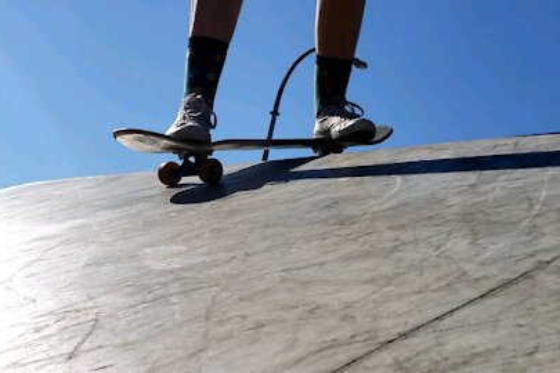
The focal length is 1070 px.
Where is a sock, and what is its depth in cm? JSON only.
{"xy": [205, 67], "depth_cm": 283.7}
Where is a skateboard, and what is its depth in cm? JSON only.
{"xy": [205, 151], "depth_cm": 281.7}
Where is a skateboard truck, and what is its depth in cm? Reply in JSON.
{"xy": [191, 169], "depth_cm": 286.0}
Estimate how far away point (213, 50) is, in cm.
285.8
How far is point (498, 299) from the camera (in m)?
1.686
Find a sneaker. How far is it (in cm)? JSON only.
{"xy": [343, 122], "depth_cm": 298.9}
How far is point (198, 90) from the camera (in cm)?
282.8
